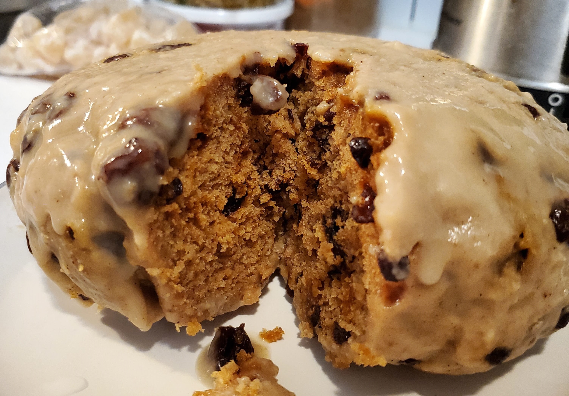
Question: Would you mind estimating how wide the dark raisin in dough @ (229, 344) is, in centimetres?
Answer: Roughly 0.9 centimeters.

